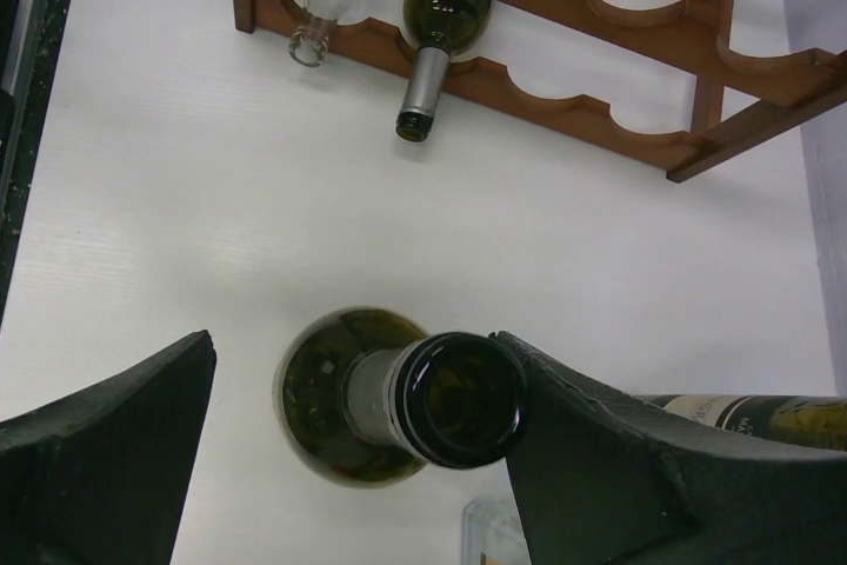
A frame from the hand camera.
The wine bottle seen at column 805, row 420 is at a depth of 26 cm.
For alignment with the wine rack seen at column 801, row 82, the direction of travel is right.
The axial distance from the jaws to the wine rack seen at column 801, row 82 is 24 cm.
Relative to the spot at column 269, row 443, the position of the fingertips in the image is higher.
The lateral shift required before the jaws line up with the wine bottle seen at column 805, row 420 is 23 cm to the right.
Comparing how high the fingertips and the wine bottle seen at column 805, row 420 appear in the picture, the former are higher.
